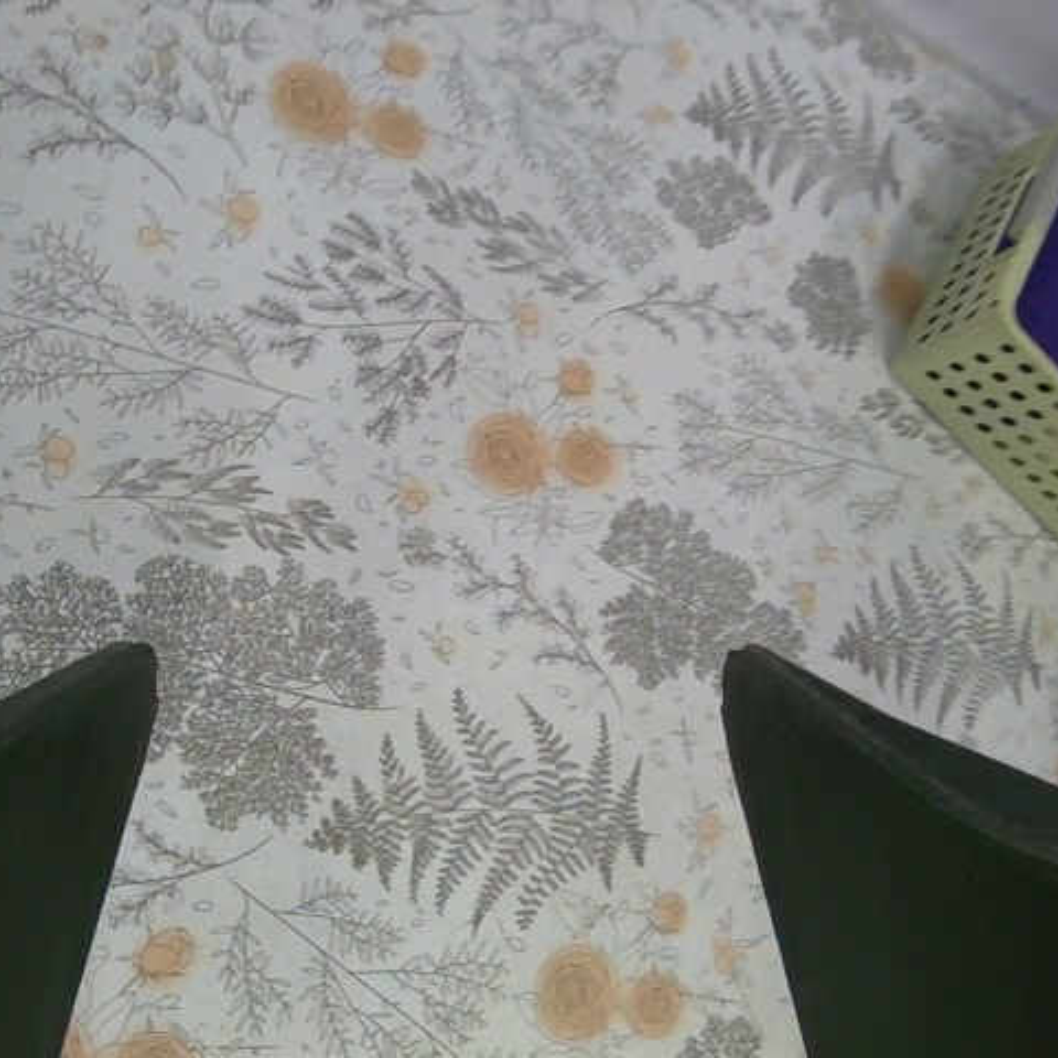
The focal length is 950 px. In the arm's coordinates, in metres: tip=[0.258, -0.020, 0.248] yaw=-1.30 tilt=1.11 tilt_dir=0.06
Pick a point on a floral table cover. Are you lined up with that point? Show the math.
Floral table cover: at (296, 340)
Spot straight below the gripper: (211, 698)
Offset right in the image: about 0.028 m
Offset up in the image: about 0.151 m
Image right, in the arm's axes = (cos(yaw), sin(yaw)) = (cos(-1.30), sin(-1.30)) = (0.267, -0.964)
Image up, in the arm's axes = (-sin(yaw), cos(yaw)) = (0.964, 0.267)
Move = offset right * image right + offset up * image up = 0.028 * (0.267, -0.964) + 0.151 * (0.964, 0.267) = (0.153, 0.013) m
New position = tip + move = (0.258, -0.020) + (0.153, 0.013) = (0.411, -0.007) m
Distance to move = sqrt(0.153^2 + 0.013^2) = 0.154 m
Lined up (within 0.02 m)? 0.154 >= 0.02, so no
